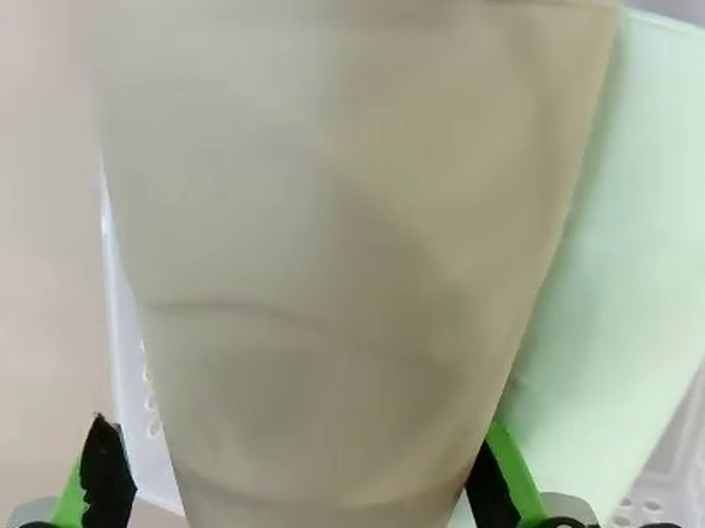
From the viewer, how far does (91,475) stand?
117mm

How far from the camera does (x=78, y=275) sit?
12.00 inches

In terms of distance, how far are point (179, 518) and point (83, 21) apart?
26.5 centimetres

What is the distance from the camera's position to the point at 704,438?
20.1cm

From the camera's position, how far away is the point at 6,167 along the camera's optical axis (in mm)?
316

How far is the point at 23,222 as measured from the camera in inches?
12.46

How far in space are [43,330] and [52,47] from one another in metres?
0.16

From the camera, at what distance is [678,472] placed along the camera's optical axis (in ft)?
0.68

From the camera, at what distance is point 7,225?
322 mm

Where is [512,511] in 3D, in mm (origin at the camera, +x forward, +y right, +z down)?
(113, 32, 48)

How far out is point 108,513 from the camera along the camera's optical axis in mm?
116

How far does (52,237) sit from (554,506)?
0.946 ft

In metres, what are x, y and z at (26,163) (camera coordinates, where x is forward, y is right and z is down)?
(0.309, -0.180, -0.055)

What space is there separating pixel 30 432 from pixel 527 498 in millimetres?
335
